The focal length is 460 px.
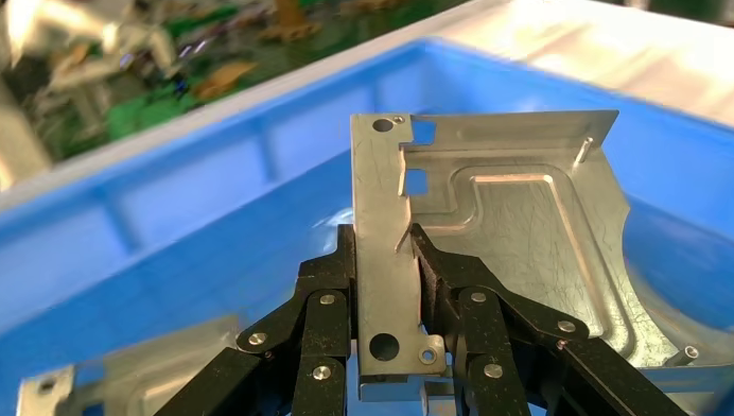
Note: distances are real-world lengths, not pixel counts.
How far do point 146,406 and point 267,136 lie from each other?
22.3 cm

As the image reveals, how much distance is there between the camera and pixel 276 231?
1.183 feet

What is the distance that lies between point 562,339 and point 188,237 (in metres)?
0.320

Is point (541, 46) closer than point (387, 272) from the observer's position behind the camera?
No

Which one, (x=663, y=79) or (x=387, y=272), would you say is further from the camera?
(x=663, y=79)

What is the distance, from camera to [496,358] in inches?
3.92

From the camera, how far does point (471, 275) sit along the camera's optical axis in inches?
5.15

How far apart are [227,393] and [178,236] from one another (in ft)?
0.984

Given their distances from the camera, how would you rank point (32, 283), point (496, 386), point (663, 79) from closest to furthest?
point (496, 386) → point (32, 283) → point (663, 79)

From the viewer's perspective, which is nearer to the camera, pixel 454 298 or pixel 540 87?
pixel 454 298

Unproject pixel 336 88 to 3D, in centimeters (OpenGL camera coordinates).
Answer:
(-2.7, 10.5, -41.2)

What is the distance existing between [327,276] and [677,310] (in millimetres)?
243

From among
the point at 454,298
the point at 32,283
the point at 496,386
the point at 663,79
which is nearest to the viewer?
the point at 496,386

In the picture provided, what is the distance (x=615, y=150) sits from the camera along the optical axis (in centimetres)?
36.9

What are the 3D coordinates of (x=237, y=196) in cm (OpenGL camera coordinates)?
(-10.9, 0.9, -38.4)

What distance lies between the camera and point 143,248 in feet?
1.138

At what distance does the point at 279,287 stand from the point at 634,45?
54.2cm

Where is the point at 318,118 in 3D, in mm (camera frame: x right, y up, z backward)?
(-43, 79, -411)

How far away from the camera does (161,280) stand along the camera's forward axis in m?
0.328

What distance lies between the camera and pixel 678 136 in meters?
0.329

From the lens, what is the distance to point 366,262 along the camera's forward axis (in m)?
0.150

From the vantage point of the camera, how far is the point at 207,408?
86 millimetres
